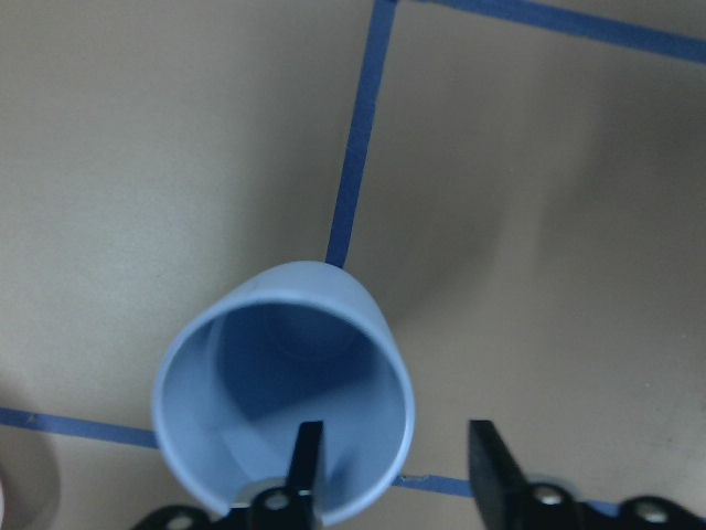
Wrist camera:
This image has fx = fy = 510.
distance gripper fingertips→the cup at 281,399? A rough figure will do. About 0.08 m from the cup at 281,399.
